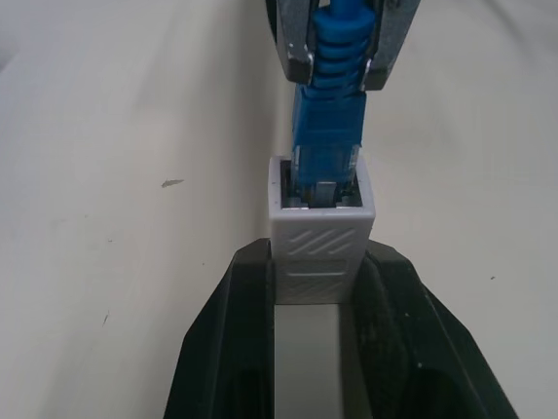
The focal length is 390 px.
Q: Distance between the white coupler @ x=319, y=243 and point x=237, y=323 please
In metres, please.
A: About 0.024 metres
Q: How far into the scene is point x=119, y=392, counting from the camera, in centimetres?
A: About 8.5 centimetres
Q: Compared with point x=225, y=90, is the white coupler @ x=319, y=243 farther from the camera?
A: No
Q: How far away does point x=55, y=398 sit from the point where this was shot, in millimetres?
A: About 84 millimetres
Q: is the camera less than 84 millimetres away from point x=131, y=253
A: No
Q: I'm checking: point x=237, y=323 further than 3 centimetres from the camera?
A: Yes
